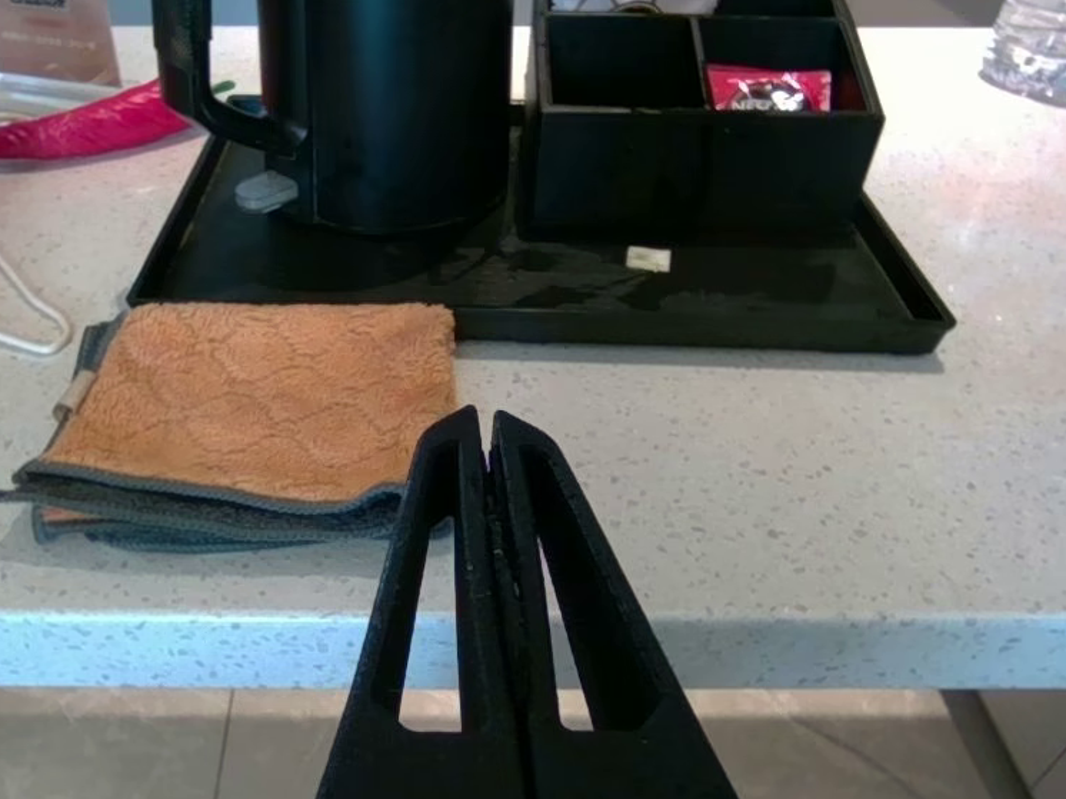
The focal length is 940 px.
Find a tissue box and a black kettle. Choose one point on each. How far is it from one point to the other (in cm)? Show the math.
Tissue box: at (649, 170), depth ≈ 46.7 cm
Black kettle: at (376, 132), depth ≈ 44.1 cm
Offset in the image plane ≈ 13.6 cm
Depth offset = 46.7 - 44.1 = 2.6 cm
Straight-line distance = sqrt(offset in the image plane^2 + depth offset^2) = sqrt(13.6^2 + 2.6^2) = 13.8 cm
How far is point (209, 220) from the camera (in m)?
0.491
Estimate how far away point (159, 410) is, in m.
0.339
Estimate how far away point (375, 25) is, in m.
0.410
